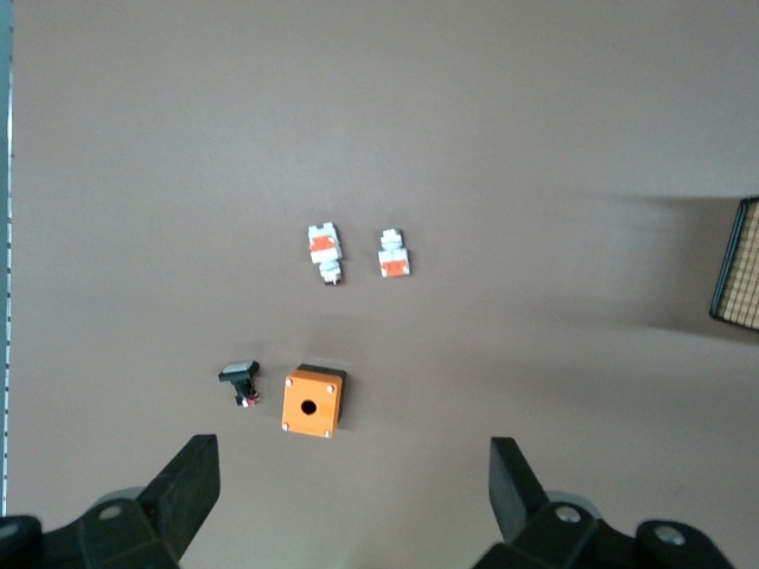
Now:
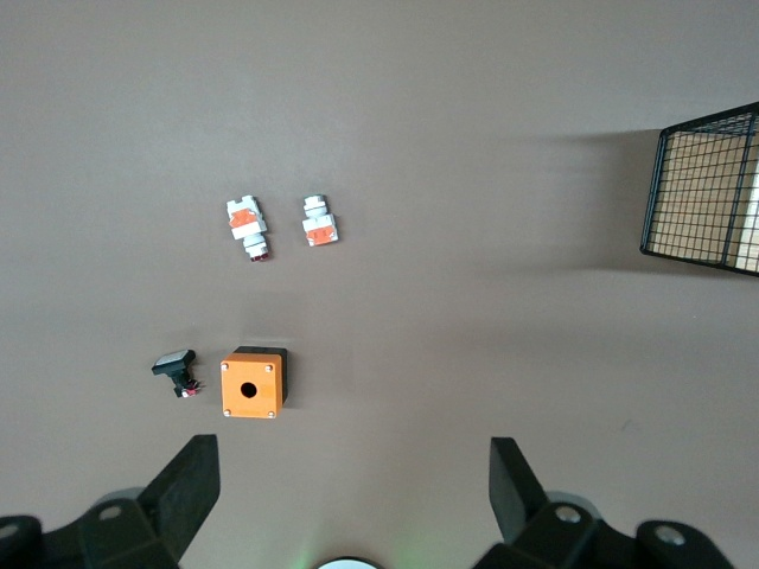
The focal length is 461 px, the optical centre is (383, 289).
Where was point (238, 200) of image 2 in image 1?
[320, 226]
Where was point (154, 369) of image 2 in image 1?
[221, 376]
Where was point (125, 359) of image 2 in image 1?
[193, 363]
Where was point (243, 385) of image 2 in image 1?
[304, 402]
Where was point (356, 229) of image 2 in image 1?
[427, 265]
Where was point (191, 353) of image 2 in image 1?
[255, 365]
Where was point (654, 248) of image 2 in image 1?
[724, 314]
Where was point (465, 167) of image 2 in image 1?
[540, 216]
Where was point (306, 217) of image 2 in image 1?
[382, 249]
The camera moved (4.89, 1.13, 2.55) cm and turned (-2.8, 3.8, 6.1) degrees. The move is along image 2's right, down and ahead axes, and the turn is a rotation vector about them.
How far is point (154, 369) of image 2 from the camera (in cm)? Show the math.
Same point in image 1: (221, 376)
Lens distortion: small
With the camera's turn undone = (221, 376) rotated by (2.8, -3.8, -6.1) degrees = (197, 373)
Shift in x = 197 - 154 = 43 px
Pixels from centre = 197 - 383 = -186 px
Depth = (focal length * move right - pixels from centre * move ahead) / shift = (461 * 4.89 - (-186) * 2.55) / 43 = (2254.29 - (-474.3)) / 43 = 2728.59 / 43 = 63.5 cm
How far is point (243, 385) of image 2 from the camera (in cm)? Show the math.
Same point in image 1: (304, 402)
Lens distortion: small
With the camera's turn undone = (304, 402) rotated by (2.8, -3.8, -6.1) degrees = (285, 389)
Shift in x = 285 - 243 = 42 px
Pixels from centre = 285 - 383 = -98 px
Depth = (focal length * move right - pixels from centre * move ahead) / shift = (461 * 4.89 - (-98) * 2.55) / 42 = (2254.29 - (-249.9)) / 42 = 2504.19 / 42 = 59.6 cm
